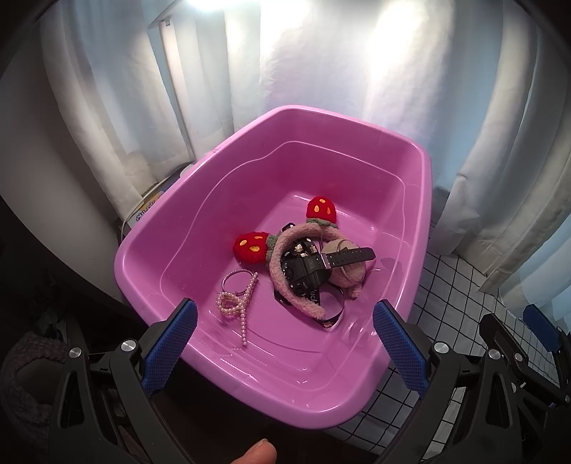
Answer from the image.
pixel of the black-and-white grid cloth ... (460, 282)
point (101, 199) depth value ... 0.383 m
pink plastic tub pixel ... (425, 200)
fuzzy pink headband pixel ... (283, 283)
